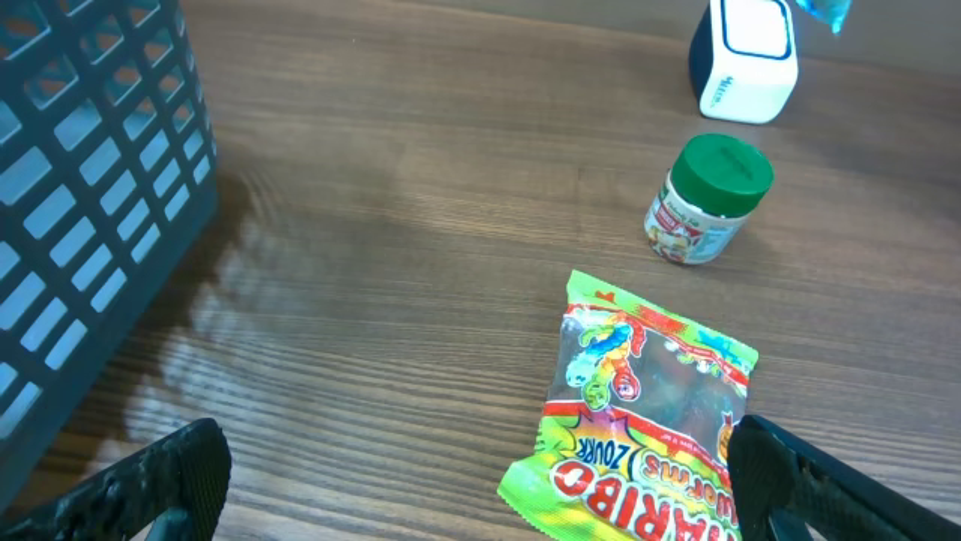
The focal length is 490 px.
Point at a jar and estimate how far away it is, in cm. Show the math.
Pixel: (718, 181)
Opposite edges: (662, 254), (746, 142)
Apparent span = √((746 - 662)² + (254 - 142)²) = 140 px
Actual span ≈ 10.2 cm
Distance = focal length × actual span / apparent span = 490 × 10.2 / 140 = 35.7 cm
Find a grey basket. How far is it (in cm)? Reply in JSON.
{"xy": [108, 151], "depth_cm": 25.4}
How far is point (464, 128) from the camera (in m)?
0.475
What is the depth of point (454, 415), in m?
0.304
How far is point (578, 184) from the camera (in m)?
0.443
